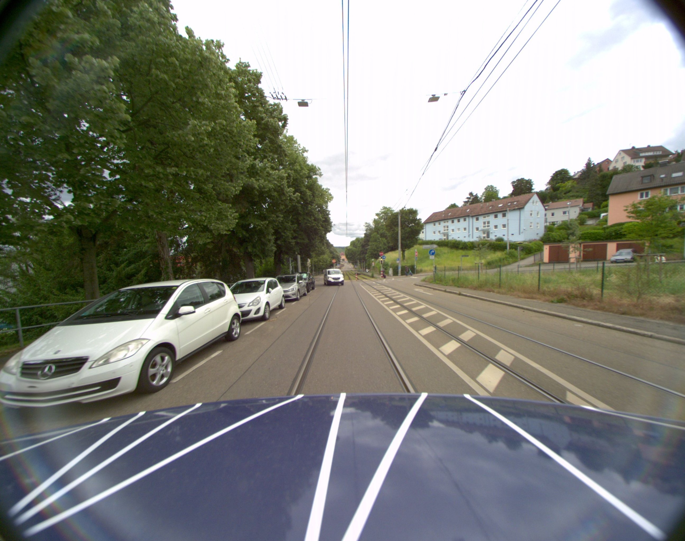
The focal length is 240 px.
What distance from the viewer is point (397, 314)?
28.0 feet

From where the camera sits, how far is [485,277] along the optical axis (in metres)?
15.2

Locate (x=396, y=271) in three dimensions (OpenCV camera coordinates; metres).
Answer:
(9.27, -0.32, 42.42)

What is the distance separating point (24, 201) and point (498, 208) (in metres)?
73.3

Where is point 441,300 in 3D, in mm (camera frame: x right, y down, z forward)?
(4914, 1363, 12043)

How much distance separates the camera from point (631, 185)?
4184 centimetres

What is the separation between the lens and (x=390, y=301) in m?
12.0

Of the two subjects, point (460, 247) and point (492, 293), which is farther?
point (460, 247)

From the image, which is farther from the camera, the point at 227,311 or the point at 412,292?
the point at 412,292

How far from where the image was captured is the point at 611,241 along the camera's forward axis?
1266 inches

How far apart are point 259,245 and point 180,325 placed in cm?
1531

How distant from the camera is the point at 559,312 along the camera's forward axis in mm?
8289

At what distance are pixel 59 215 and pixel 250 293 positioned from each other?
575cm

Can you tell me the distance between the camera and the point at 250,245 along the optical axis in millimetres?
18740

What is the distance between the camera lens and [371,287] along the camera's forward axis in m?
20.6

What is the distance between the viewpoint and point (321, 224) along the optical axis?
24.6 m

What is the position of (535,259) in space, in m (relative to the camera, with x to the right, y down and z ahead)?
(30.40, -2.11, 38.12)

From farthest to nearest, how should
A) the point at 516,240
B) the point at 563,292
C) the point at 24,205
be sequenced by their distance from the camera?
the point at 516,240 → the point at 563,292 → the point at 24,205

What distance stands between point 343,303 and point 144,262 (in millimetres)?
17744

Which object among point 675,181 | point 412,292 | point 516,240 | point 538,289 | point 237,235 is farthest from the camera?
point 516,240

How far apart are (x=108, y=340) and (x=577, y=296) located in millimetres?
13297

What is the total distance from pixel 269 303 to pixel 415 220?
52921 mm

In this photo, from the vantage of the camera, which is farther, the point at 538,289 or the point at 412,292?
the point at 412,292
